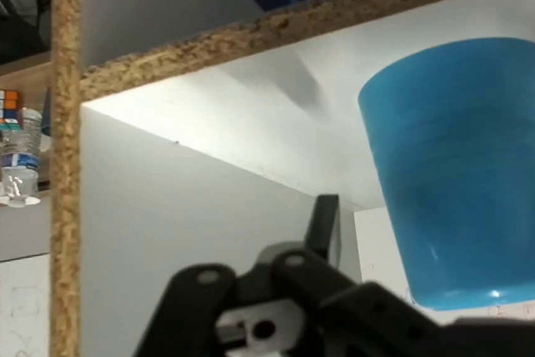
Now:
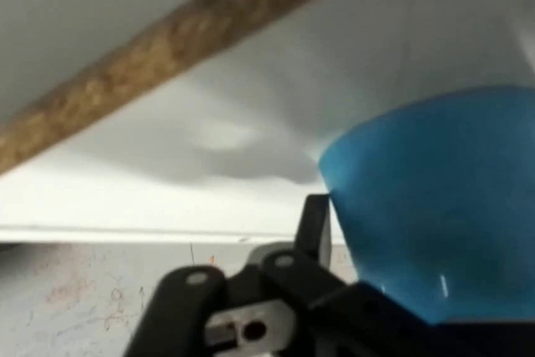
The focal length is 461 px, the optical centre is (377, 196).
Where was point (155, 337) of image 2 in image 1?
on the gripper
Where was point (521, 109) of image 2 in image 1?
moved
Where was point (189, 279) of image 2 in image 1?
on the gripper
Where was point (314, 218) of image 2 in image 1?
on the gripper
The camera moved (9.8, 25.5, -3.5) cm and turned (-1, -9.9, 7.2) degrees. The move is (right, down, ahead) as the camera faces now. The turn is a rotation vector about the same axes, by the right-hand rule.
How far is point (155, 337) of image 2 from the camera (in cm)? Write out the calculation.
In image 1: it moves with the camera, so can't triangulate
Estimated depth: about 8.7 cm
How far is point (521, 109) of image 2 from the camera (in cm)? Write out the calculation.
In image 1: it moved, so can't triangulate
Estimated depth: about 13.1 cm
